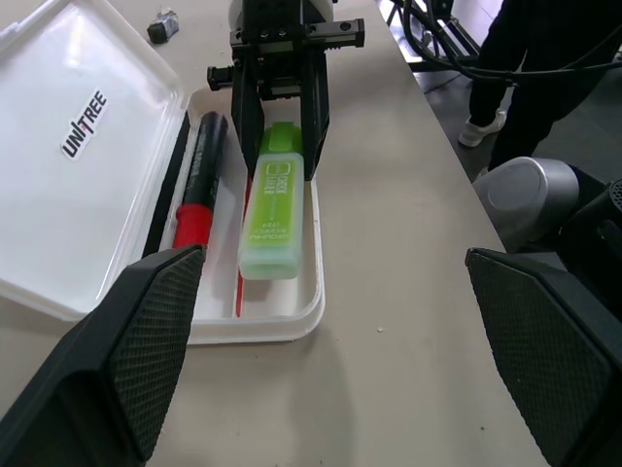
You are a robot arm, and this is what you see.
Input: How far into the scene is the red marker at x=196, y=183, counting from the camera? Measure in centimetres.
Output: roughly 20.0 centimetres
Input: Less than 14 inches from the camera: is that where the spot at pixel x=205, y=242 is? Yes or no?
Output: yes
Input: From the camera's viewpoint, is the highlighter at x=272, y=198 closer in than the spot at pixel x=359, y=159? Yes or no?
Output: yes
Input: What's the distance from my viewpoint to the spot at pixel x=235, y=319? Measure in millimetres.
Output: roughly 150 millimetres
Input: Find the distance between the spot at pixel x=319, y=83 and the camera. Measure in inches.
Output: roughly 8.0 inches
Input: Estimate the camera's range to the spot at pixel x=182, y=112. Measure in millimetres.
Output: roughly 250 millimetres
